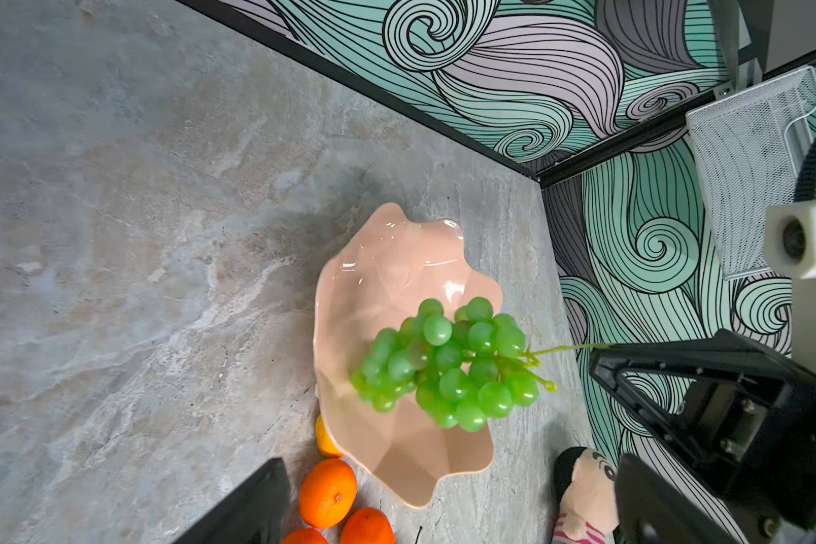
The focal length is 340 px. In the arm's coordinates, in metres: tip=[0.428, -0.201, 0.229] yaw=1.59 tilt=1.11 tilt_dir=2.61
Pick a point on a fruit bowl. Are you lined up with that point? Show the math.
Fruit bowl: pixel (401, 263)
Spot straight below the gripper: (213, 451)
Error right in the image ≈ 0.129 m
Error up in the image ≈ 0.166 m
Image right, in the arm's axes = (cos(yaw), sin(yaw)) = (cos(1.59), sin(1.59)) = (-0.019, 1.000)
Image up, in the arm's axes = (-sin(yaw), cos(yaw)) = (-1.000, -0.019)
Move = error right × image right + error up × image up = 0.129 × (-0.019, 1.000) + 0.166 × (-1.000, -0.019) = (-0.168, 0.126) m
New position = tip + move = (0.428, -0.201) + (-0.168, 0.126) = (0.260, -0.075) m
Length of the move = √((-0.168)² + 0.126²) = 0.210 m
Lined up (within 0.02 m)? 0.210 ≥ 0.02, so no
